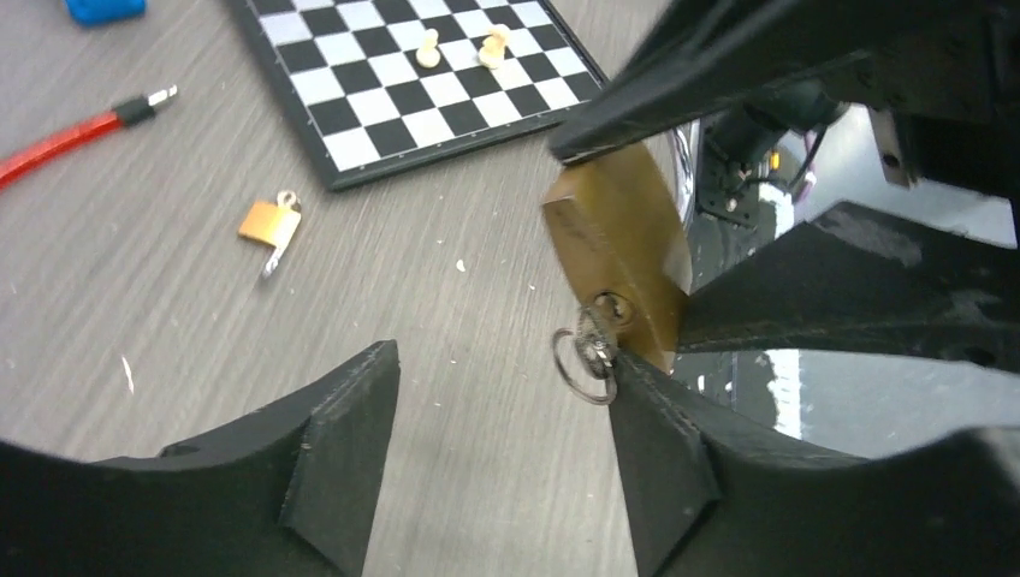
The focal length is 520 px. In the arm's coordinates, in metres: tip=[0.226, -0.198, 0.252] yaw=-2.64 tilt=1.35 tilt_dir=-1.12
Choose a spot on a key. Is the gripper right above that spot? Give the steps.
Key: pixel (271, 222)
Going straight down, the gripper lands at: (421, 469)
Offset right in the image: about -0.128 m
Offset up in the image: about 0.172 m
Image right, in the arm's axes = (cos(yaw), sin(yaw)) = (cos(-2.64), sin(-2.64)) = (-0.877, -0.481)
Image up, in the arm's axes = (-sin(yaw), cos(yaw)) = (0.481, -0.877)
Move = offset right * image right + offset up * image up = -0.128 * (-0.877, -0.481) + 0.172 * (0.481, -0.877) = (0.195, -0.089) m
Target = tip + move = (0.226, -0.198) + (0.195, -0.089) = (0.421, -0.287) m
Length of the move = sqrt(0.195^2 + (-0.089)^2) = 0.214 m
Lined up (within 0.02 m)? 0.214 >= 0.02, so no
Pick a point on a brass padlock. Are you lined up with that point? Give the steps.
Brass padlock: pixel (610, 215)
Going straight down, the gripper lands at: (421, 469)
Offset right in the image: about 0.019 m
Offset up in the image: about 0.024 m
Image right, in the arm's axes = (cos(yaw), sin(yaw)) = (cos(-2.64), sin(-2.64)) = (-0.877, -0.481)
Image up, in the arm's axes = (-sin(yaw), cos(yaw)) = (0.481, -0.877)
Move = offset right * image right + offset up * image up = 0.019 * (-0.877, -0.481) + 0.024 * (0.481, -0.877) = (-0.005, -0.030) m
Target = tip + move = (0.226, -0.198) + (-0.005, -0.030) = (0.221, -0.228) m
Length of the move = sqrt((-0.005)^2 + (-0.030)^2) = 0.030 m
Lined up (within 0.02 m)? 0.030 >= 0.02, so no
